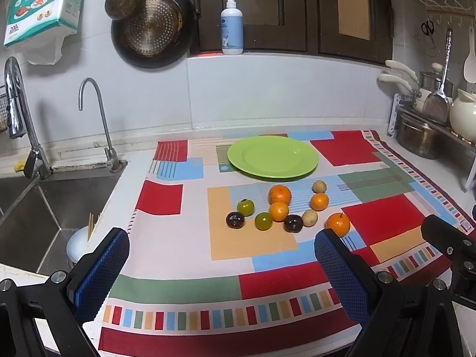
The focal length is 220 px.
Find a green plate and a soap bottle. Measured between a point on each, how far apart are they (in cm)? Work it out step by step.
Green plate: at (261, 156), depth ~ 55.4 cm
Soap bottle: at (231, 18), depth ~ 49.9 cm
Offset across the image ~ 37.4 cm
Depth offset = 55.4 - 49.9 = 5.5 cm
Distance = sqrt(offset across the image**2 + depth offset**2) = sqrt(37.4**2 + 5.5**2) = 37.8 cm
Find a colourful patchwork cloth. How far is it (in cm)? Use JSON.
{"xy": [199, 288], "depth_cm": 25.4}
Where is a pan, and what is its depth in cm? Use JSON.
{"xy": [152, 39], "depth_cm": 46.8}
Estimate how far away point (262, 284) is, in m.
0.254
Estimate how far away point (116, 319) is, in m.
0.203
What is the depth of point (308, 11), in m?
0.543
